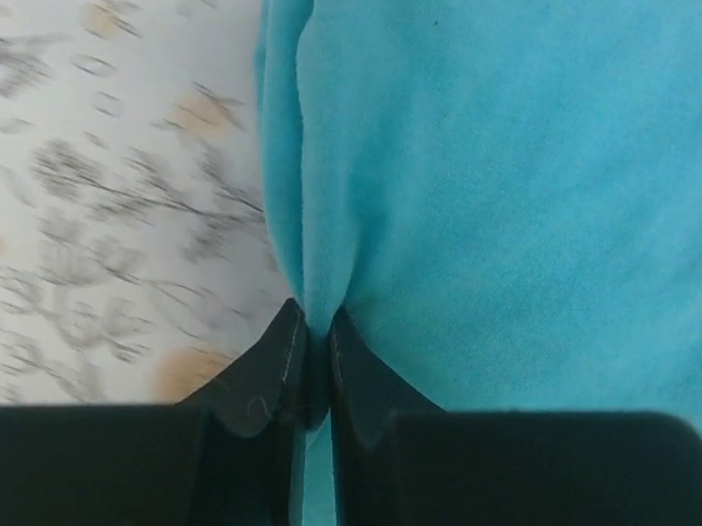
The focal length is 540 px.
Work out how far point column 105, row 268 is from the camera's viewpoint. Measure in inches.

6.6 in

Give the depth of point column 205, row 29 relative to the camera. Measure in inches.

5.7 in

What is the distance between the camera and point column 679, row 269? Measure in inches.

5.9 in

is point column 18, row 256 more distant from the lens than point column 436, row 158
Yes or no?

yes

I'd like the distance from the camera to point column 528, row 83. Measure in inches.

5.4 in

